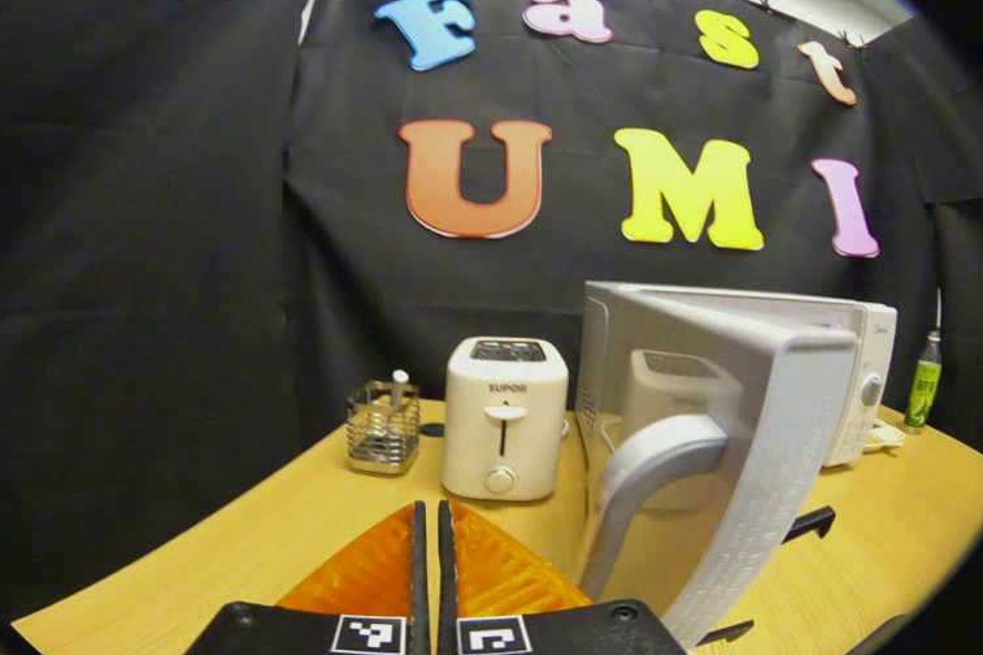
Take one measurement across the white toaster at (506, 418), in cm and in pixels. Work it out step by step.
Physical span ≈ 11.4 cm
Edge pixels: (446, 415), (564, 422)
Apparent span = sqrt((564 - 446)^2 + (422 - 415)^2) = 118 px
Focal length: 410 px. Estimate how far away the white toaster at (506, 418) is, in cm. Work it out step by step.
Depth = focal length * physical span / apparent span = 410 * 11.4 / 118 = 39.6 cm
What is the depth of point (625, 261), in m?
0.76
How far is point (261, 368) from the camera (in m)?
0.76
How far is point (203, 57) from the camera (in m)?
0.52
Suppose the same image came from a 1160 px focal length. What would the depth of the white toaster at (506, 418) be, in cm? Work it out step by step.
Depth = focal length * physical span / apparent span = 1160 * 11.4 / 118 = 112.1 cm
